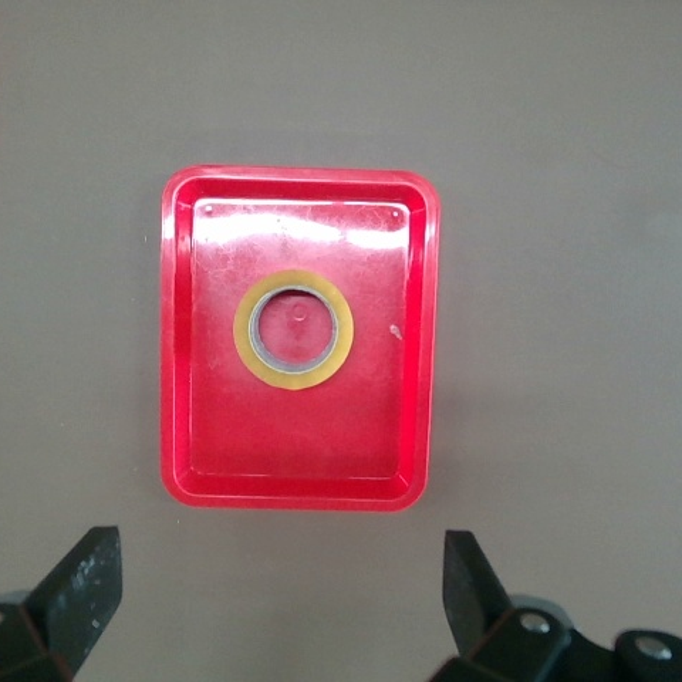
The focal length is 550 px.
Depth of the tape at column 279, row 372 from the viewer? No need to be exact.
52 centimetres
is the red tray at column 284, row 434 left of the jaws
yes
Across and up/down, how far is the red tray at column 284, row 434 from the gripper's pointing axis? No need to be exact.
3 centimetres left and 8 centimetres down
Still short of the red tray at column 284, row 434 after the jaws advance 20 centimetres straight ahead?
yes
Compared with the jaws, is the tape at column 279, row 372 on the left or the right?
left
